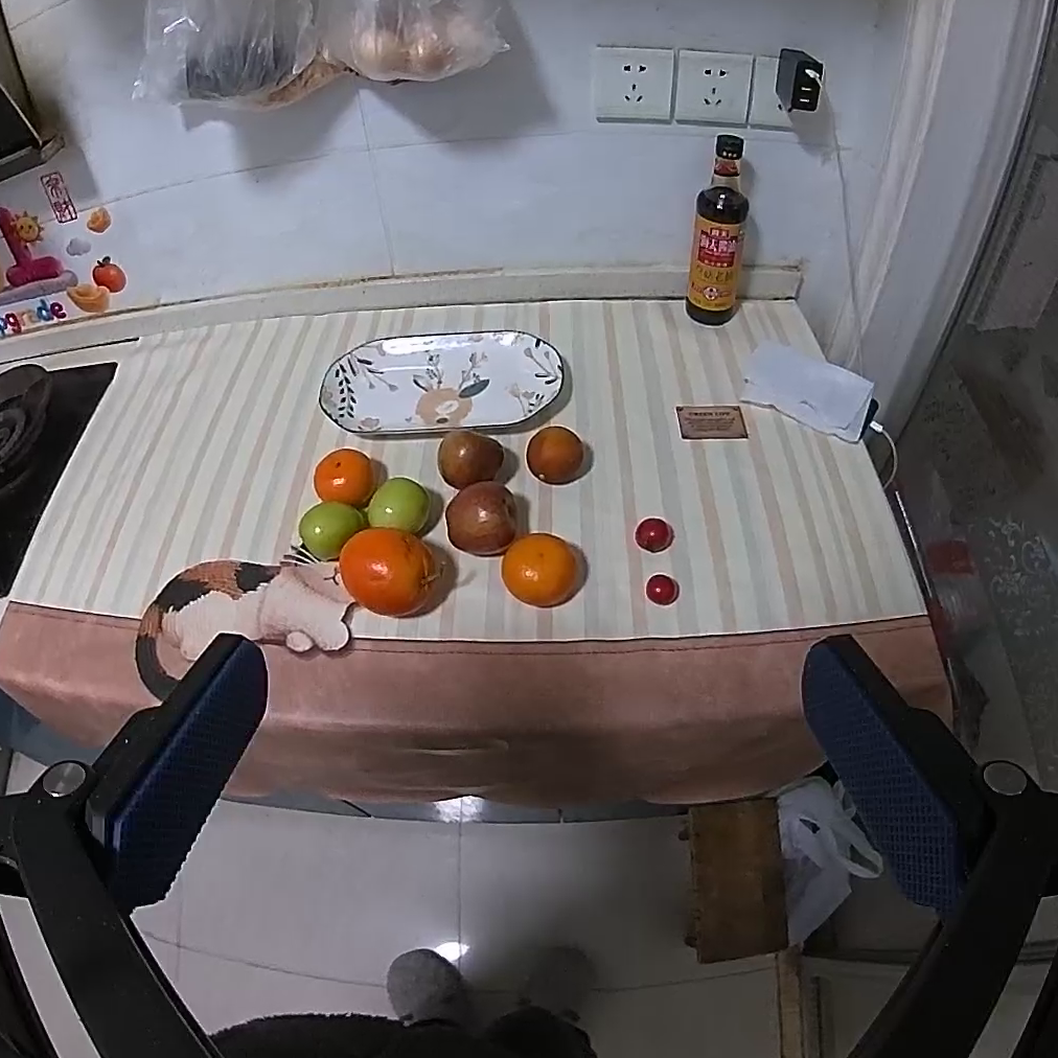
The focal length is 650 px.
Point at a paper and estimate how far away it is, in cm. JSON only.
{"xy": [802, 388], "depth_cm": 68.3}
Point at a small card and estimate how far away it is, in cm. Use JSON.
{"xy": [697, 420], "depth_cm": 68.3}
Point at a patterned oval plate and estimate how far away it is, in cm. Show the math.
Pixel: (495, 378)
Edges: (321, 390), (563, 375)
Size in pixels = sqrt((563 - 321)**2 + (390 - 375)**2) = 242 px
True size ~ 27.4 cm
Distance = focal length * true size / size in pixels = 650 * 27.4 / 242 = 73.6 cm
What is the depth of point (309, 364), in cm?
77.2
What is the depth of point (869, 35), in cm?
54.1
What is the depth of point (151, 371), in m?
0.788
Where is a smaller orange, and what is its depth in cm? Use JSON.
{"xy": [343, 477], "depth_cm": 60.1}
